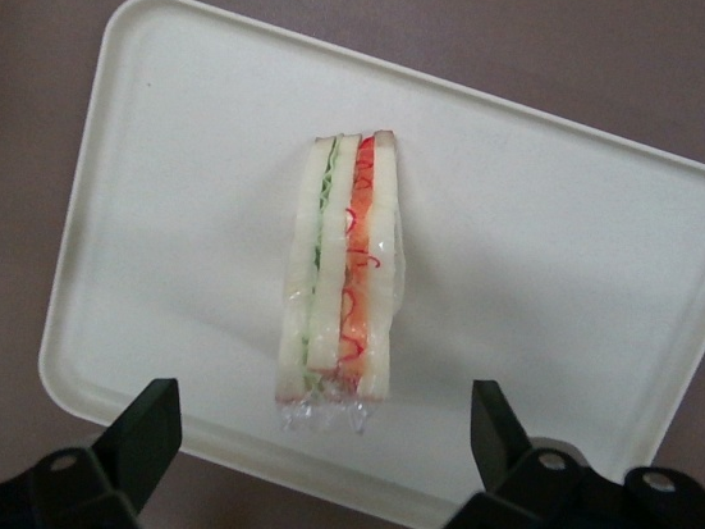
**Question:** How far is the tray @ (555, 259) from where the fingertips are (cm)?
**Answer:** About 17.5 cm straight-line.

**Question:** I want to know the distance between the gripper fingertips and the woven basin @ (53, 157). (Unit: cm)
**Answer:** I can't answer that: there isn't a woven basin in the photo.

